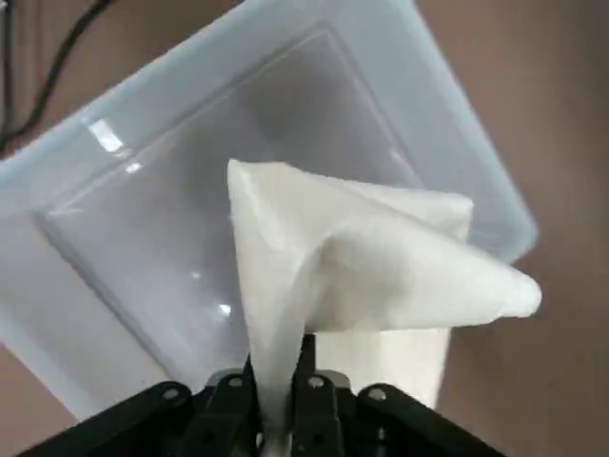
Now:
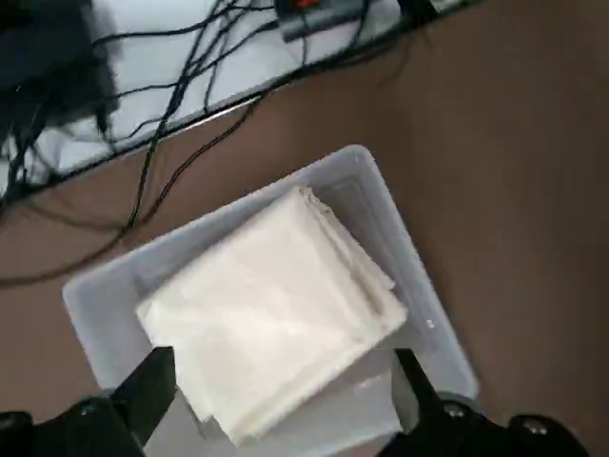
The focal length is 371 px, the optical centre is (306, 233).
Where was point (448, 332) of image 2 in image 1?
[498, 172]
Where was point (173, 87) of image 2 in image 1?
out of view
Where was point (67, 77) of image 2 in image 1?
out of view
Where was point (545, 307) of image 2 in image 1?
[550, 147]
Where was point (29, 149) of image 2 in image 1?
out of view
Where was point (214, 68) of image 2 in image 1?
out of view
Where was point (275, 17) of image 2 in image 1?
out of view
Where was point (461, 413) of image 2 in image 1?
on the gripper
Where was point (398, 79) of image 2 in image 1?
out of view
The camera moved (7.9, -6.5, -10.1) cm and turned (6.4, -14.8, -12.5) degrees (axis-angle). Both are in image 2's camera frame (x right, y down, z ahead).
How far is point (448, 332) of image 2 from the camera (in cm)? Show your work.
Match in image 1: (498, 172)
Lens distortion: small
With the camera's turn undone = (498, 172) rotated by (-6.4, 14.8, 12.5) degrees = (646, 269)
Parallax in x = 646 − 448 = 198 px
Pixels from centre = 646 − 306 = 340 px
Depth = (focal length × move right − pixels from centre × move ahead) ÷ parallax = (371 × 7.9 − 340 × (-10.1)) ÷ 198 = (2930.9 − (-3434)) ÷ 198 = 6364.9 ÷ 198 = 32.1 cm
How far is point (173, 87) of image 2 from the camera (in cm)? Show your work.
Match in image 1: out of view, so can't triangulate
Estimated depth ≈ 44.5 cm
